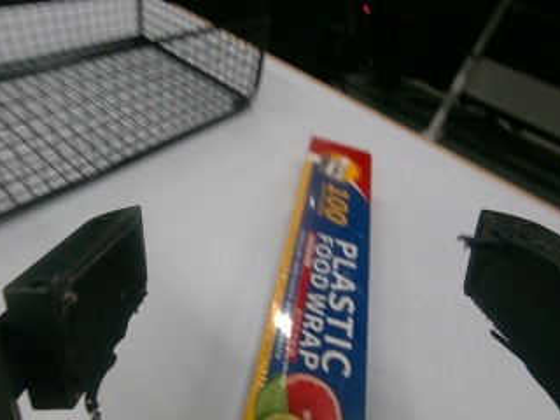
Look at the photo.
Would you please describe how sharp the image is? The image is somewhat blurry and soft overall.
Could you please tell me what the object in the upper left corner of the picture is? A black wire mesh basket
How far does the basket near (28,112) lie from the point of view of this shot? Give it in centimetres. Digits only. 34.2
Where along the depth axis is pixel (137,357), counting from the camera? Give it in centimetres. Digits only. 21.6
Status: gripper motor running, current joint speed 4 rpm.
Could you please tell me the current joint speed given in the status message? The current joint speed is 4 rpm.
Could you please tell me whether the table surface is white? Yes, it is white.
how far away is the box near (326,289) from the camera in this shot
Give it in centimetres. Digits only. 21.1
How far do you reckon pixel (254,284) is from the box near (326,289)? Give it in centimetres. Digits only. 7.1
